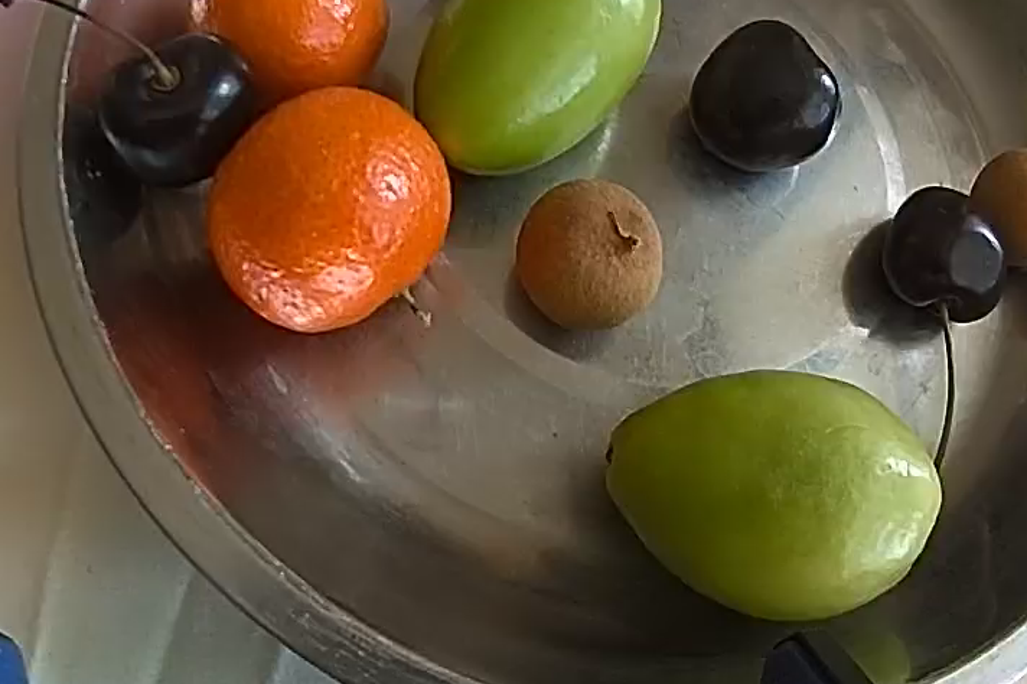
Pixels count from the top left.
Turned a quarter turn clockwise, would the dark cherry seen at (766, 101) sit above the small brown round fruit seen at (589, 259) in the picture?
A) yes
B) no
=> B) no
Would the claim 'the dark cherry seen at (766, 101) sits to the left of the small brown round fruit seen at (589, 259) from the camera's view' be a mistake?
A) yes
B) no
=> A) yes
